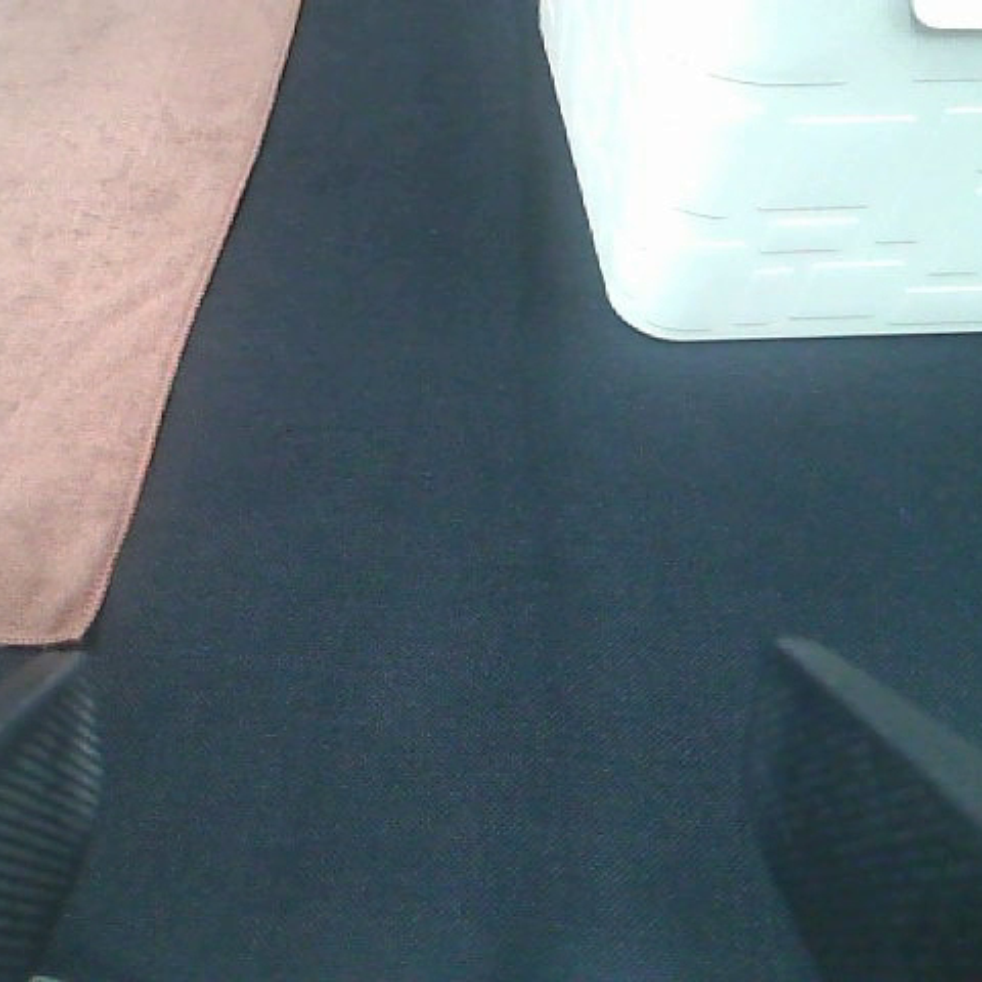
sideways and up-down fingertip shift to the white bin at (807, 185):
150 millimetres right, 30 millimetres up
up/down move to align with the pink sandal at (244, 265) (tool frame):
not visible
